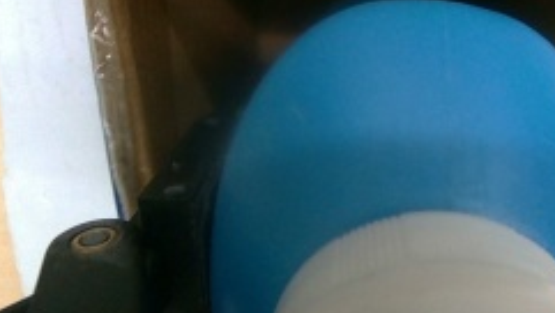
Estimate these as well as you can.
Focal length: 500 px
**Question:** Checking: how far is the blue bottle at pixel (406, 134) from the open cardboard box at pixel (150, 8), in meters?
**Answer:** 0.061 meters

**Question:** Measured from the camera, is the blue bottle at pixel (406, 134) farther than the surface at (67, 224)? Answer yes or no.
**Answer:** No

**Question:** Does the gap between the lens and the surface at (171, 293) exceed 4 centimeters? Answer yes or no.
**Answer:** Yes

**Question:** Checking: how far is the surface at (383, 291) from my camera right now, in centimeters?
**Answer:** 5.1 centimeters

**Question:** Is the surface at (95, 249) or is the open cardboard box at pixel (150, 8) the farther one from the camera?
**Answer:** The open cardboard box at pixel (150, 8)

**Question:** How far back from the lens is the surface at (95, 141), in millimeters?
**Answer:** 284 millimeters

